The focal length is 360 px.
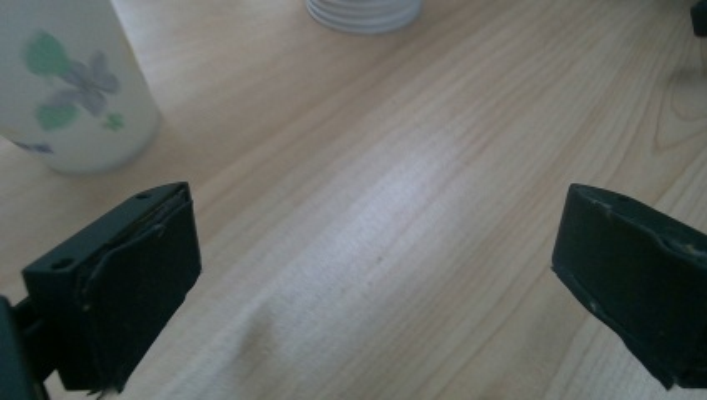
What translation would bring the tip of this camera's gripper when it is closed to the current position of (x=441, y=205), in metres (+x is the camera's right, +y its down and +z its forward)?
(0.025, 0.000, 0.035)

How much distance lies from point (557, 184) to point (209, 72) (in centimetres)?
17.8

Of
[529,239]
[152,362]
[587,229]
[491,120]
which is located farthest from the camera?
[491,120]

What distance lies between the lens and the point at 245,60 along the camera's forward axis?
0.196 meters

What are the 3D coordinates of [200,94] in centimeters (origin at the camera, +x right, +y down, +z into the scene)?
(-7.7, -5.4, 18.2)

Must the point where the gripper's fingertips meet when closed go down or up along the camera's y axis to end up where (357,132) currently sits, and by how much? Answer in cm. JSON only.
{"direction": "up", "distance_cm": 3.3}

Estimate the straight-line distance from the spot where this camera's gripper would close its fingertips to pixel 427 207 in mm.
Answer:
40

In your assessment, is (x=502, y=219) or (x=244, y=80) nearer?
(x=502, y=219)

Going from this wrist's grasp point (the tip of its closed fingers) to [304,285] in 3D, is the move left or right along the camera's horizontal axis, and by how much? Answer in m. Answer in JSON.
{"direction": "left", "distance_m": 0.027}

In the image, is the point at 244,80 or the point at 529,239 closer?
the point at 529,239

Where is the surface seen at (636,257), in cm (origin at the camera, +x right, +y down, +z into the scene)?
(5.4, 1.1, 6.9)

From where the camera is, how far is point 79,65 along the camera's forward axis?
0.119 meters

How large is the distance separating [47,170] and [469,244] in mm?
180

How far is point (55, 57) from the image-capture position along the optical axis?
11.2 centimetres

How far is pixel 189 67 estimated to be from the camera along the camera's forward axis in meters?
0.193

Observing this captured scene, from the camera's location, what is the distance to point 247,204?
147mm

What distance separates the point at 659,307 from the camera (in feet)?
0.212

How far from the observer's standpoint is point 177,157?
0.524 ft

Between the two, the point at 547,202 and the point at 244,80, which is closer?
the point at 547,202

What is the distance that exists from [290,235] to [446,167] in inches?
2.84

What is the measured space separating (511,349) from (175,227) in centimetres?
10.7

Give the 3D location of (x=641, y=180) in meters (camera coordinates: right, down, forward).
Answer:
(0.123, -0.008, 0.154)

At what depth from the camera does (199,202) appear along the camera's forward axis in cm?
14.7

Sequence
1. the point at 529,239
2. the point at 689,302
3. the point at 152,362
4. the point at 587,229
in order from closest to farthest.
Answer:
the point at 689,302
the point at 587,229
the point at 152,362
the point at 529,239

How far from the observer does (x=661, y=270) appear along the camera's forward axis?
6.4 centimetres

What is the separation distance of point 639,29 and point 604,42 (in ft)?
0.098

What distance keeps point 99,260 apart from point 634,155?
200 mm
